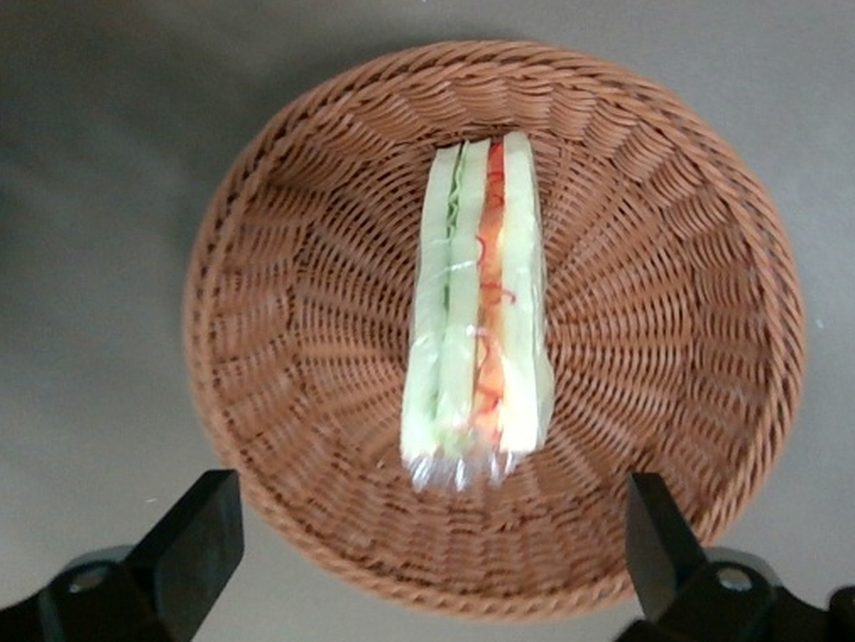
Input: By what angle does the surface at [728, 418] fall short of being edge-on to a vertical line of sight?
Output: 28 degrees
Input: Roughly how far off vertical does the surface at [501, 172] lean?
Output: 42 degrees
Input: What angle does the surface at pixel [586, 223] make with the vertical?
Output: 80 degrees
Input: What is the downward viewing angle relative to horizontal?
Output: 69 degrees
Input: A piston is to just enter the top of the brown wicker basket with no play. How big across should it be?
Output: 272mm
